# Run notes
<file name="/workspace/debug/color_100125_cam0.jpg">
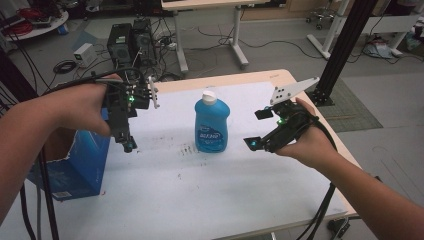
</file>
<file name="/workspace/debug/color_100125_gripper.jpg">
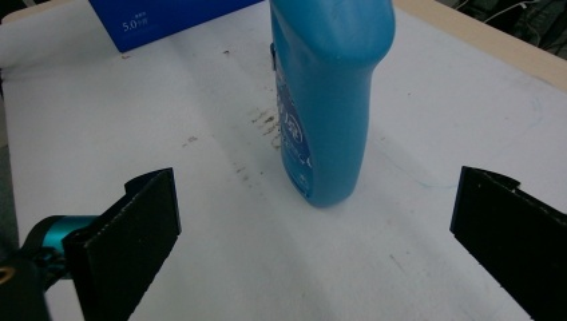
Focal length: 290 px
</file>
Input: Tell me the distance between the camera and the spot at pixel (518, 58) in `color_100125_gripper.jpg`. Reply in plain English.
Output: Approximately 14.2in.
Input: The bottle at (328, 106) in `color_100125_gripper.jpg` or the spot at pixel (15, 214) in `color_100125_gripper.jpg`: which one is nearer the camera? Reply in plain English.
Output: It's the bottle at (328, 106) in `color_100125_gripper.jpg`.
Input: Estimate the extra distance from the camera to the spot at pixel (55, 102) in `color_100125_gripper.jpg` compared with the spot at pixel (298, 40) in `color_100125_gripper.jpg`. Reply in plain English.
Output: Just about 8.2in.
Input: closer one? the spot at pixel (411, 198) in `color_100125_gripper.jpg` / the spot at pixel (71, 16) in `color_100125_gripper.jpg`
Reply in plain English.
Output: The spot at pixel (411, 198) in `color_100125_gripper.jpg` is closest.
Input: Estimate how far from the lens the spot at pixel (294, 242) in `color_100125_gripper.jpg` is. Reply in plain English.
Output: Somewhere near 8.8in.
